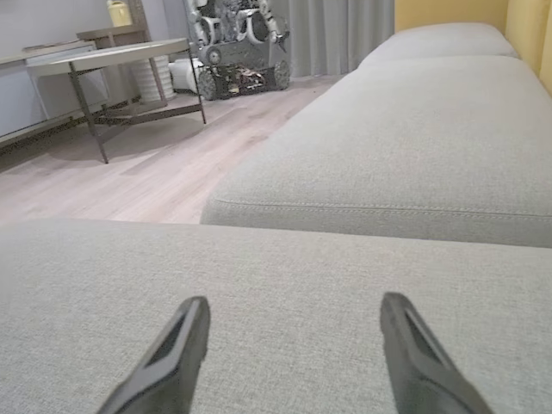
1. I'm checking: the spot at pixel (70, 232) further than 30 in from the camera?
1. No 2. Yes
1. No
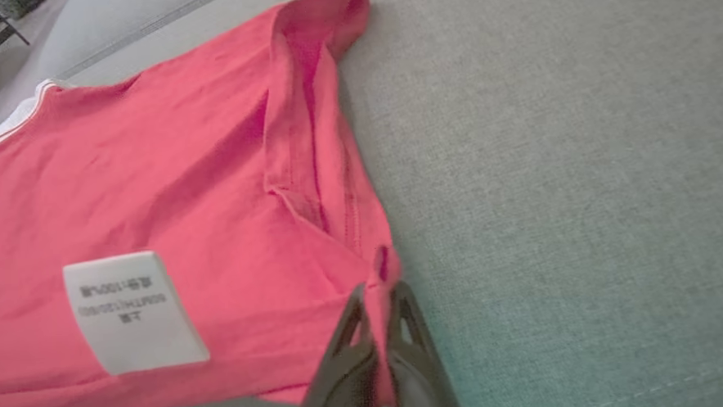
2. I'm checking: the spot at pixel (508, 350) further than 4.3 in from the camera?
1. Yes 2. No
1. Yes
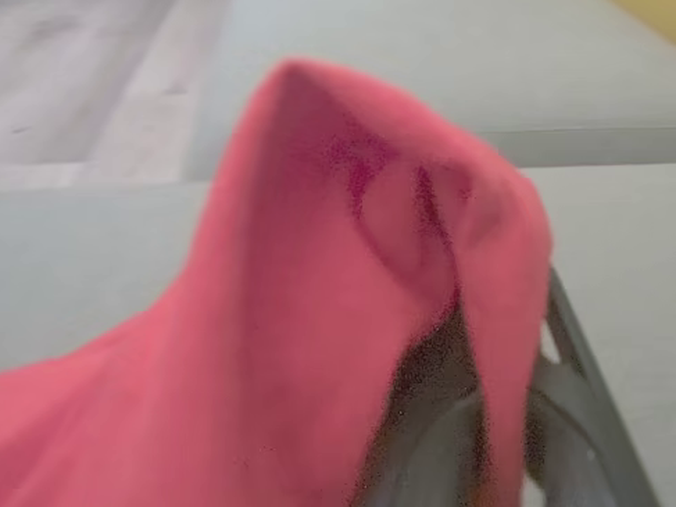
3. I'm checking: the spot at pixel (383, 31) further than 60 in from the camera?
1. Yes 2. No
2. No
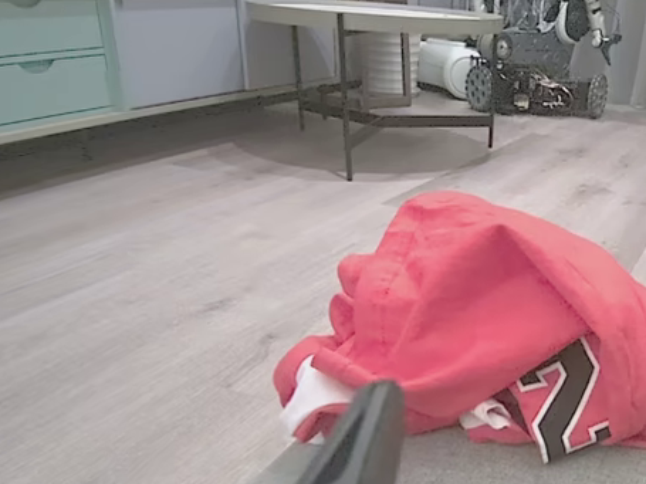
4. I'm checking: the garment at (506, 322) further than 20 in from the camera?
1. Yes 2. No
2. No
